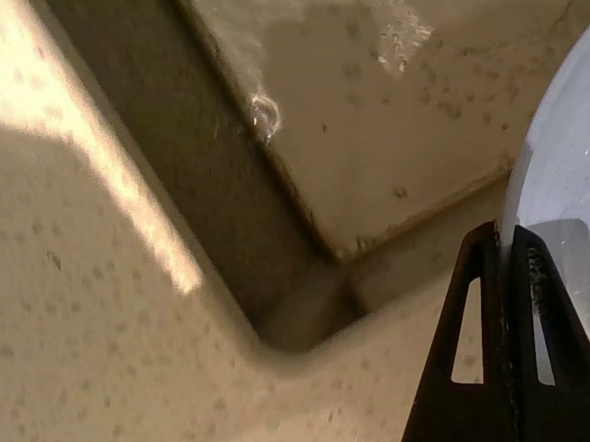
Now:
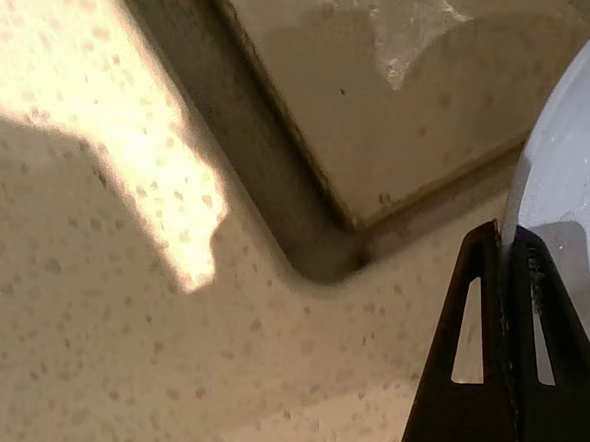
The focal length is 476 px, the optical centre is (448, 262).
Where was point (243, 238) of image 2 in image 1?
[204, 317]
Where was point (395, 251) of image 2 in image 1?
[363, 324]
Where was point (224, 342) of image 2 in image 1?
[187, 423]
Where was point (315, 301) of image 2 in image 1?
[280, 378]
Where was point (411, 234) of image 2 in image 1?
[380, 305]
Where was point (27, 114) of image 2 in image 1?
out of view
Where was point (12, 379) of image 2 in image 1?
out of view
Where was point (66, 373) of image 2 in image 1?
out of view
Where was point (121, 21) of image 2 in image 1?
[74, 101]
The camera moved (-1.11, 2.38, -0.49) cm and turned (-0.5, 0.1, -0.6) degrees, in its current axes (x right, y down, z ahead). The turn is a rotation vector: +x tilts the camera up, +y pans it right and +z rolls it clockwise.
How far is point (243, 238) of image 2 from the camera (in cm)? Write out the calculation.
Same point in image 1: (204, 317)
Lens distortion: small
Without the rotation = (204, 317) rotated by (0.5, -0.1, 0.6) degrees = (203, 310)
Parallax in y = 310 - 238 = 72 px
Pixels from centre = 310 - 262 = 48 px
Depth = (focal length × move down - pixels from centre × move ahead) / parallax = (476 × 2.38 - 48 × (-0.49)) / 72 = (1132.88 - (-23.52)) / 72 = 1156.4 / 72 = 16.1 cm
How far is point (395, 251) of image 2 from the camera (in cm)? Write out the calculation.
Same point in image 1: (363, 324)
Lens distortion: small
Without the rotation = (363, 324) rotated by (0.5, -0.1, 0.6) degrees = (362, 319)
Parallax in y = 319 - 251 = 68 px
Pixels from centre = 319 - 262 = 57 px
Depth = (focal length × move down - pixels from centre × move ahead) / parallax = (476 × 2.38 - 57 × (-0.49)) / 68 = (1132.88 - (-27.93)) / 68 = 1160.81 / 68 = 17.1 cm
